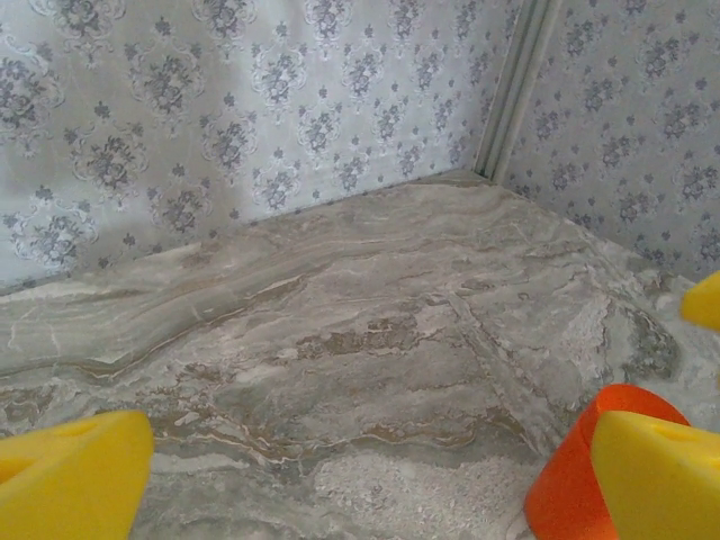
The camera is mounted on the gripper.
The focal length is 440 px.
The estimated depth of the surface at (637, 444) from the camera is 7.6 cm.
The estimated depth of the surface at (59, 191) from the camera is 38.3 cm.
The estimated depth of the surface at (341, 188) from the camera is 60.9 cm.
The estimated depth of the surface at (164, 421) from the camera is 30.7 cm.
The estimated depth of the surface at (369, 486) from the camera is 29.0 cm.
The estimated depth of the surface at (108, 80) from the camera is 36.6 cm.
